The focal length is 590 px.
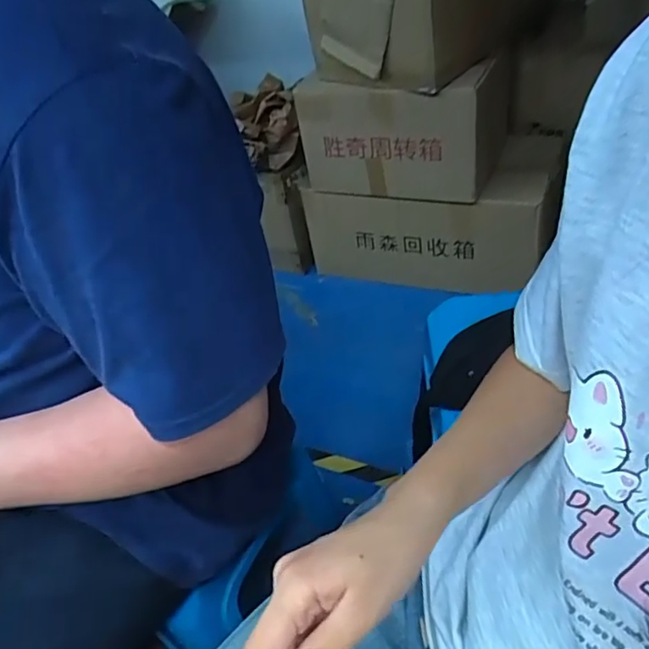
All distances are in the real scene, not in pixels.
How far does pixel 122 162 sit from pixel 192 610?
0.554 m

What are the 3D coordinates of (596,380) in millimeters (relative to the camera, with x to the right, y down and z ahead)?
(144, 30, 313)

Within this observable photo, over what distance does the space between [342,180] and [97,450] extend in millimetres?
1232

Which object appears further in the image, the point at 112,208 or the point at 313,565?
the point at 112,208

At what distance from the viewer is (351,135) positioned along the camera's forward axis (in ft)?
4.882

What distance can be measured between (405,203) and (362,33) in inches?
17.00

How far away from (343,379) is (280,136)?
0.664m

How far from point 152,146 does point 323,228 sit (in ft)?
4.224

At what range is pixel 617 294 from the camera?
297 mm

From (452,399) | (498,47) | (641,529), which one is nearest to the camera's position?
(641,529)

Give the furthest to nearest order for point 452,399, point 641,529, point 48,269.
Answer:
point 452,399 > point 48,269 > point 641,529

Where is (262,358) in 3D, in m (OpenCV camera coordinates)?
(-0.048, 0.026, 0.453)

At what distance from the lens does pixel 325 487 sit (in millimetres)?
1257

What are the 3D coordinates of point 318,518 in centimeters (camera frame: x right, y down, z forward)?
(-1.1, 39.8, 121.6)

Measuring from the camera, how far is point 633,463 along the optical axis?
31.1cm

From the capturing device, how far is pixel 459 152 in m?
1.406

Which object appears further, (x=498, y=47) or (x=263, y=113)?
(x=263, y=113)

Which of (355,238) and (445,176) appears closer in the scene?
(445,176)

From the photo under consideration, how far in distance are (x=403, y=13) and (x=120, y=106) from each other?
1.084 m

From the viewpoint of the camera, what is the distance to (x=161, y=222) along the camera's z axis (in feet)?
1.256

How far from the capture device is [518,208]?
58.93 inches

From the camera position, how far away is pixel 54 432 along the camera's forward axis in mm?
415

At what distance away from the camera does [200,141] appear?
0.409 m
